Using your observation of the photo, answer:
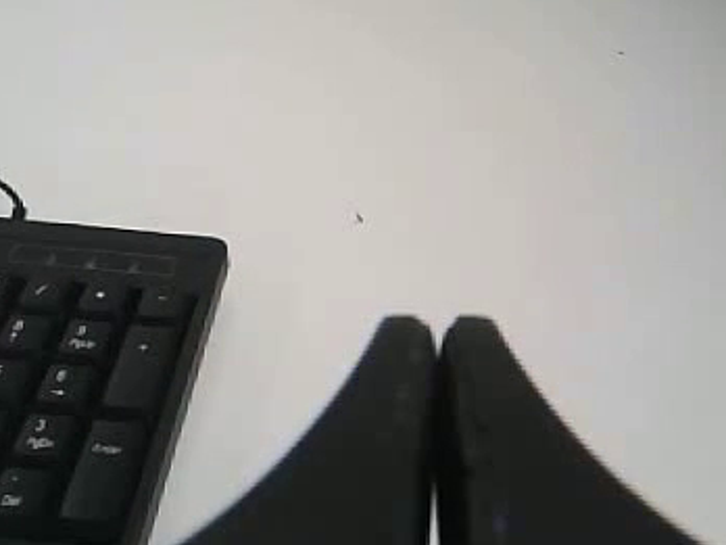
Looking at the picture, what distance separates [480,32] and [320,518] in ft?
1.714

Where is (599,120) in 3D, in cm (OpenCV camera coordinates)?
(11.9, -7.6, 50.7)

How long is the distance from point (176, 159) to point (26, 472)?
18.6 cm

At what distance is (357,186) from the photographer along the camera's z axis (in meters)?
0.452

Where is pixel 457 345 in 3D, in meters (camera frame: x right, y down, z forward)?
(0.010, 0.008, 0.108)

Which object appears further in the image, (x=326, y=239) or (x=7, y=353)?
(x=326, y=239)

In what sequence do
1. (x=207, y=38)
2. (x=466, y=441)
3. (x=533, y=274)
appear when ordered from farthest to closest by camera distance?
(x=207, y=38) > (x=533, y=274) > (x=466, y=441)

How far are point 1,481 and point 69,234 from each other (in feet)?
0.344

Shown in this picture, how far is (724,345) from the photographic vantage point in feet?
1.277

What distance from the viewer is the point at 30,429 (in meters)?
0.317

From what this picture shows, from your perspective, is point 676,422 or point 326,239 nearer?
point 676,422

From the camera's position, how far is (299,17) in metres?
0.569

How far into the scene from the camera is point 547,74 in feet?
1.765

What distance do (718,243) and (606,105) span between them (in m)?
0.113

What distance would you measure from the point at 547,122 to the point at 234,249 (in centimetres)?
17.9

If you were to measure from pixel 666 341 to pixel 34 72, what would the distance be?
324 millimetres

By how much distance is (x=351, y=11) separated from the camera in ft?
1.902

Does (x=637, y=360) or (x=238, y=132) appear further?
(x=238, y=132)

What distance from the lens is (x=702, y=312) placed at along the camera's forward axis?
1.321ft

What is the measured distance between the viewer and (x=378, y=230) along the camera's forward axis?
429 millimetres

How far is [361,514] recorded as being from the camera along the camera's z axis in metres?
0.076

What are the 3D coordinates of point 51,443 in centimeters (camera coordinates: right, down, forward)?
(-9.0, 4.9, 31.4)

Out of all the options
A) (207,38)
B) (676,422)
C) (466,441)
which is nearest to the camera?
(466,441)
